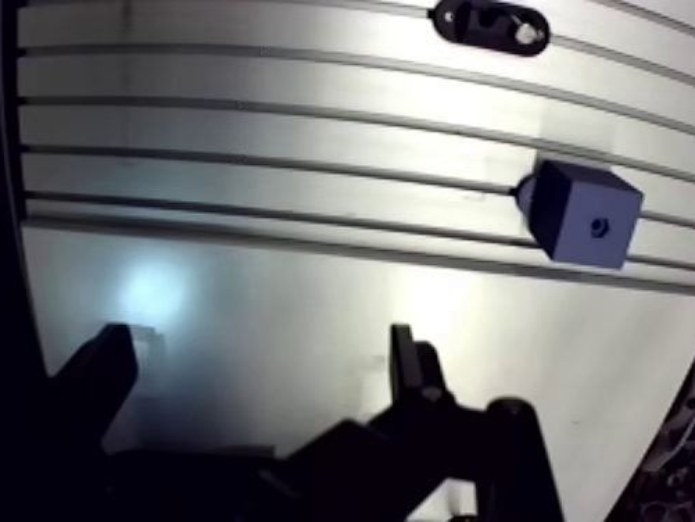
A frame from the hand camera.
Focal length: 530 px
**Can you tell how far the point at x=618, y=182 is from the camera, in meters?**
Approximately 0.431 m.

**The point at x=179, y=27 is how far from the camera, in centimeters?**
Approximately 42.0 cm.

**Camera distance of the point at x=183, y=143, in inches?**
Approximately 18.4 in.

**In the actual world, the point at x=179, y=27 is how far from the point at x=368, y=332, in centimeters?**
Approximately 34.5 cm.

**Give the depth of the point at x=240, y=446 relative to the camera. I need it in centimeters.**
Approximately 59.7 cm.

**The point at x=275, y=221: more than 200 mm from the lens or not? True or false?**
True.

